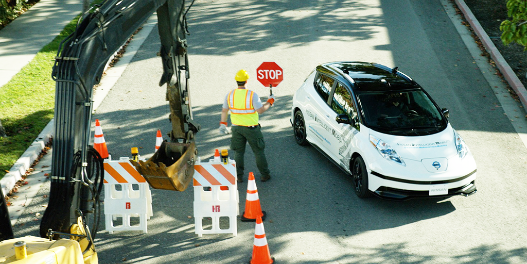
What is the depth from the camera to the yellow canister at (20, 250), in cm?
973.0
